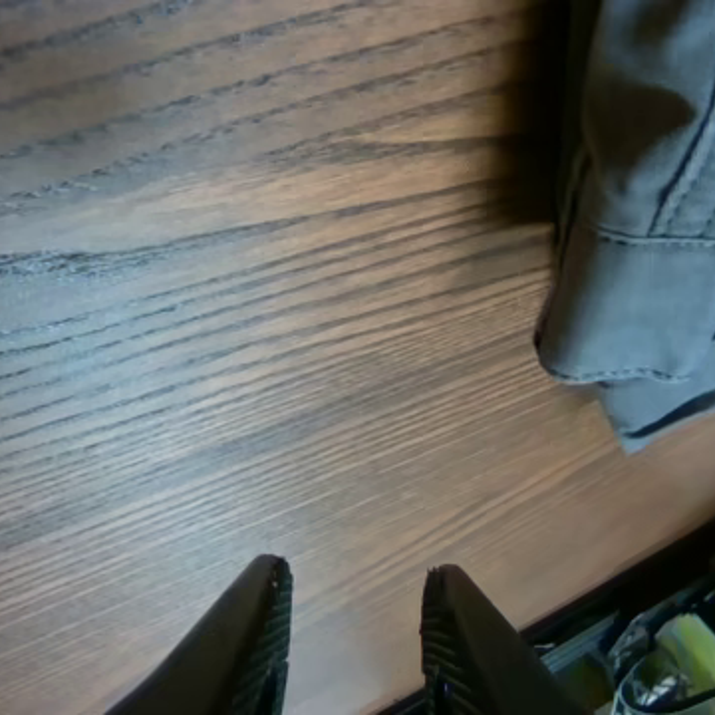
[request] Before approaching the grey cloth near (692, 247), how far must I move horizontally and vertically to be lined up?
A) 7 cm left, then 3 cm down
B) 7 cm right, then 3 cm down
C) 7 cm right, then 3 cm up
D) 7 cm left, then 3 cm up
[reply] C
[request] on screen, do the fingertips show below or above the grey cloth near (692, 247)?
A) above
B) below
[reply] B
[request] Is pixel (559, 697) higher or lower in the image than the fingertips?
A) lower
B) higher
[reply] A
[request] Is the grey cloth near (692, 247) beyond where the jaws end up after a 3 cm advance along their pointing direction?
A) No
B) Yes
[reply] B
